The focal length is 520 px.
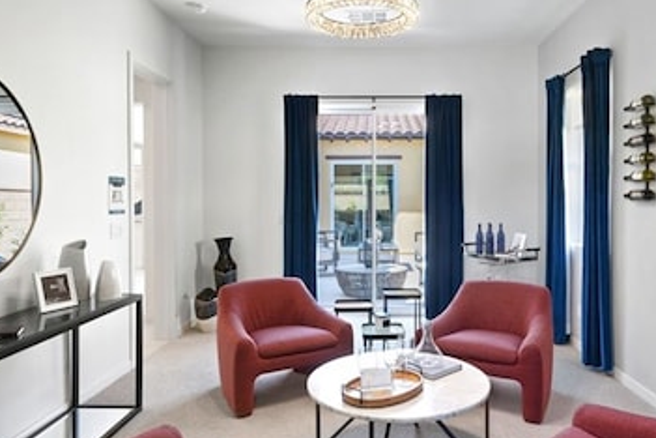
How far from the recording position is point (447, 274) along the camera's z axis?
5.57 metres

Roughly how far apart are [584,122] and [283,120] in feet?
10.2

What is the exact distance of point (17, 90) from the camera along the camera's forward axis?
3.03 m

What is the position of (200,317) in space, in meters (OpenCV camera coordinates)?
(-1.26, 0.99, 5.50)

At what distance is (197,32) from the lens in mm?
5407

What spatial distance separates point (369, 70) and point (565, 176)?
2.37m

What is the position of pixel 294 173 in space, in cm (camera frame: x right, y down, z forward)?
(-33, -50, 567)

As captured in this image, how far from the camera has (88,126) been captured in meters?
3.74

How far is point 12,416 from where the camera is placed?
9.96ft

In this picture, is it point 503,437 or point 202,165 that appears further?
point 202,165

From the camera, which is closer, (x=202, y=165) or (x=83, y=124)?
(x=83, y=124)

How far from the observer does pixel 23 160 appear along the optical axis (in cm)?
303

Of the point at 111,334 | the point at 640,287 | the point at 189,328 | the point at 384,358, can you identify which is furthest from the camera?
the point at 189,328

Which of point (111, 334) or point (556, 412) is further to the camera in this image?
point (111, 334)

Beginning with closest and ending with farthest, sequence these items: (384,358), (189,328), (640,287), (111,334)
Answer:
(384,358), (640,287), (111,334), (189,328)

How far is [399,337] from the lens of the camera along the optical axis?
12.3ft

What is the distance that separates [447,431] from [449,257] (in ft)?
9.24

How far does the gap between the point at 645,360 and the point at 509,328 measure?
0.92 m

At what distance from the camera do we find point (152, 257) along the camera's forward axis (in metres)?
5.22

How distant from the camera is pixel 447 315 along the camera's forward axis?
372 centimetres

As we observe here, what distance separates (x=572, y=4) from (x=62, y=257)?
442 cm

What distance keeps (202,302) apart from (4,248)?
2728mm

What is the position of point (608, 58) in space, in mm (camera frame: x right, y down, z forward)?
(2165, -1232, 3803)
